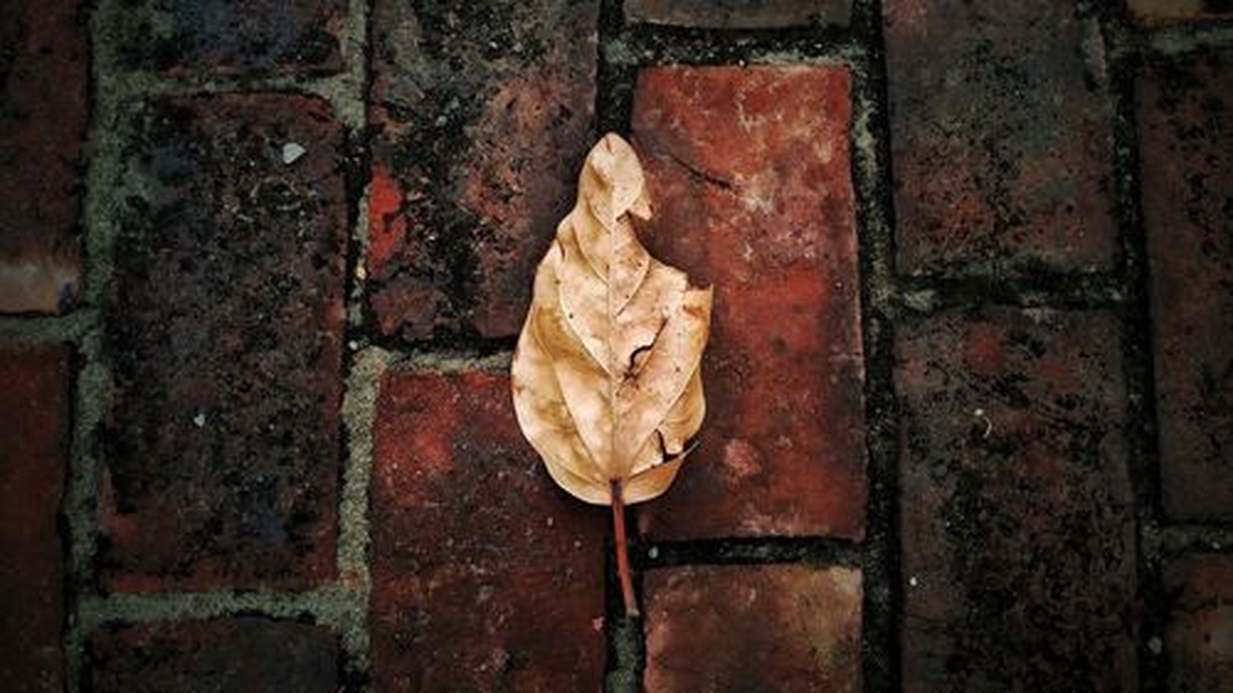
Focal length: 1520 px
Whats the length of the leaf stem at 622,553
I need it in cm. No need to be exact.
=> 5 cm
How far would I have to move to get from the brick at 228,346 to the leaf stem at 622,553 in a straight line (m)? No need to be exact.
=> 0.19 m
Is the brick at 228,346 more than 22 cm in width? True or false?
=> False
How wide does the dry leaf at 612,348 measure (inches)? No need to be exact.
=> 3 in
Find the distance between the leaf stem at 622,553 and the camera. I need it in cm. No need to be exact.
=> 60 cm
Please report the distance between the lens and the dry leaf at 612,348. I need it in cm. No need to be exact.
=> 58 cm
